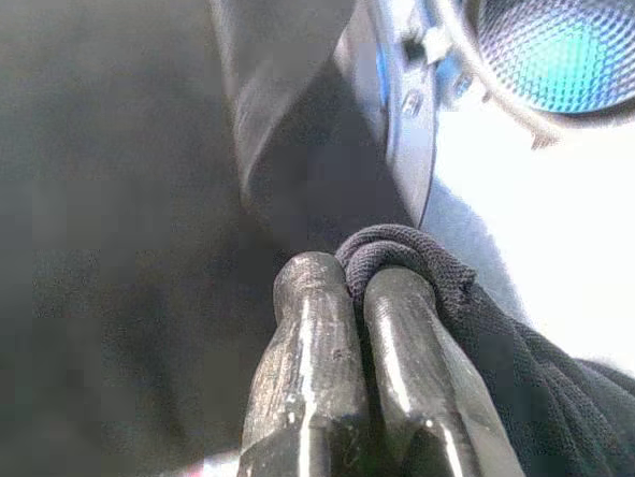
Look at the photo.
Query: What's the straight distance from the spot at (171, 352) over to the garment at pixel (404, 251)? Report lengths in centimeters.
Result: 14.3 cm
Query: Which is nearer in depth, the garment at pixel (404, 251) or the spot at (124, 374)?
Result: The garment at pixel (404, 251)
Query: Give the depth of the spot at (58, 158) relative to the camera. Report lengths in centimeters.
Result: 17.2 cm
